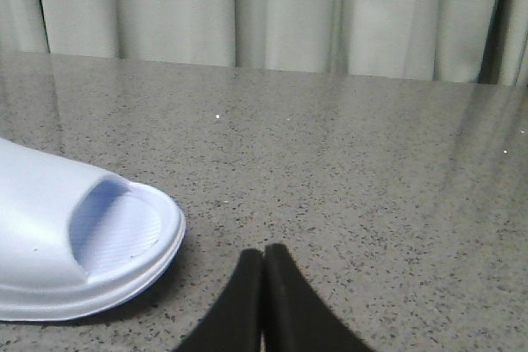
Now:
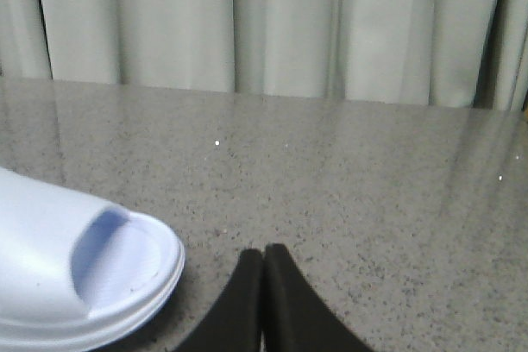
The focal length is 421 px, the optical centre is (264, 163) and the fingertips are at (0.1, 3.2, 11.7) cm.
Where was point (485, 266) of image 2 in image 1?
[489, 236]
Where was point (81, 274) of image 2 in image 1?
[80, 241]
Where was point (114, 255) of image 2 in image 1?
[113, 223]
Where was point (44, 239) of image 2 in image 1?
[41, 206]
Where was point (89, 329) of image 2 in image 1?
[88, 294]
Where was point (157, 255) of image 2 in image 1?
[157, 224]
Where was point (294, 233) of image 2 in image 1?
[296, 204]
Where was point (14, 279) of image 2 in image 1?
[11, 245]
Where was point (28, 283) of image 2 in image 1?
[26, 249]
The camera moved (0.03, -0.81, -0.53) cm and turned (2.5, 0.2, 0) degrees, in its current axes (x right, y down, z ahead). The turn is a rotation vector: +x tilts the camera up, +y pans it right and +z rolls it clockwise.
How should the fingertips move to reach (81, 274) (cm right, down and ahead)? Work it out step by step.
Same point in image 1: (80, 241)
Lens distortion: small
With the camera's turn undone = (80, 241) rotated by (-2.5, -0.2, 0) degrees = (77, 260)
Parallax in y = 260 − 274 = -14 px
Pixels from centre = 260 − 163 = 97 px
Depth = (focal length × move down − pixels from centre × move ahead) ÷ parallax = (421 × (-0.81) − 97 × (-0.53)) ÷ (-14) = (-341.01 − (-51.41)) ÷ (-14) = -289.6 ÷ (-14) = 20.7 cm
Right of the camera = (x − centre x) × depth ÷ focal length = (81 − 264) × 20.7 ÷ 421 = -9.0 cm
Down from the camera = (y − centre y) × depth ÷ focal length = (274 − 163) × 20.7 ÷ 421 = 5.5 cm
Offset = (right, down, depth) − fingertips = (-9.0, 5.5, 20.7) − (0.1, 3.2, 11.7) = (-9.1, 2.3, 9.0) cm
If I closed now, would that point be between the fingertips? no
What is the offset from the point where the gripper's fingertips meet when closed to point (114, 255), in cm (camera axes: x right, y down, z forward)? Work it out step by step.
Same point in image 1: (113, 223)
Lens distortion: small
With the camera's turn undone = (113, 223) rotated by (-2.5, -0.2, 0) degrees = (110, 242)
Parallax in y = 242 − 255 = -13 px
Pixels from centre = 242 − 163 = 79 px
Depth = (focal length × move down − pixels from centre × move ahead) ÷ parallax = (421 × (-0.81) − 79 × (-0.53)) ÷ (-13) = (-341.01 − (-41.87)) ÷ (-13) = -299.14 ÷ (-13) = 23.0 cm
Right of the camera = (x − centre x) × depth ÷ focal length = (114 − 264) × 23.0 ÷ 421 = -8.2 cm
Down from the camera = (y − centre y) × depth ÷ focal length = (255 − 163) × 23.0 ÷ 421 = 5.0 cm
Offset = (right, down, depth) − fingertips = (-8.2, 5.0, 23.0) − (0.1, 3.2, 11.7) = (-8.3, 1.8, 11.3) cm
If I closed now, would that point be between the fingertips? no
